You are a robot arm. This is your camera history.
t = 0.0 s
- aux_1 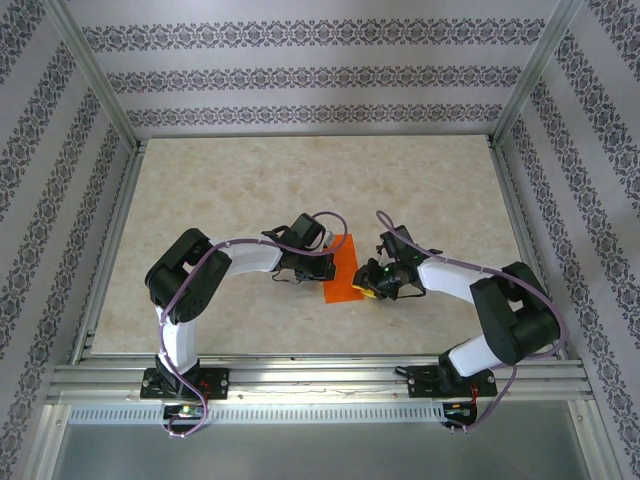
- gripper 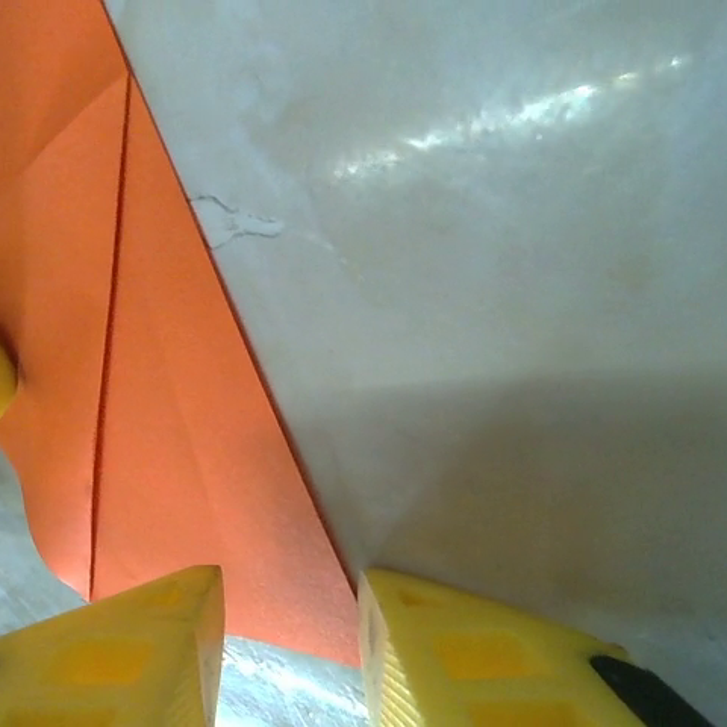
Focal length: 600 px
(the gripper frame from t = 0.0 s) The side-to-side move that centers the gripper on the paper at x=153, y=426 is 2.5 cm to the left.
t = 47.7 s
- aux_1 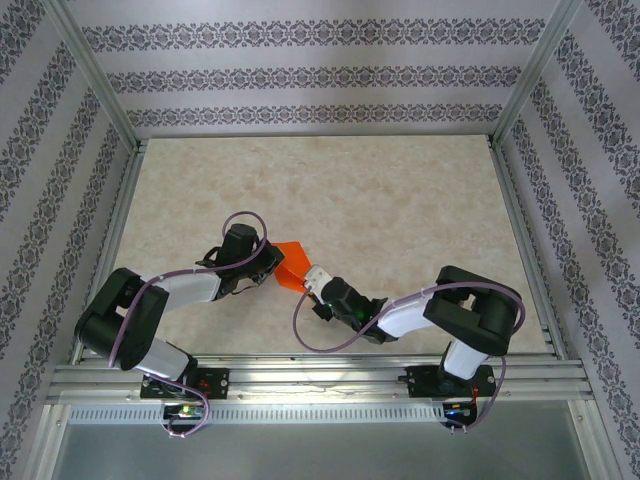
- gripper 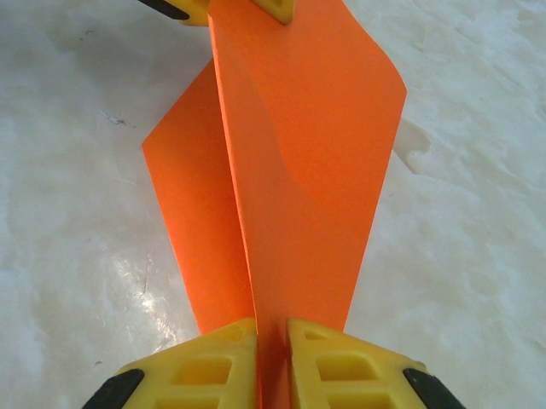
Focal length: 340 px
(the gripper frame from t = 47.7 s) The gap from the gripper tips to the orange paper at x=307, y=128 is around 7.1 cm.
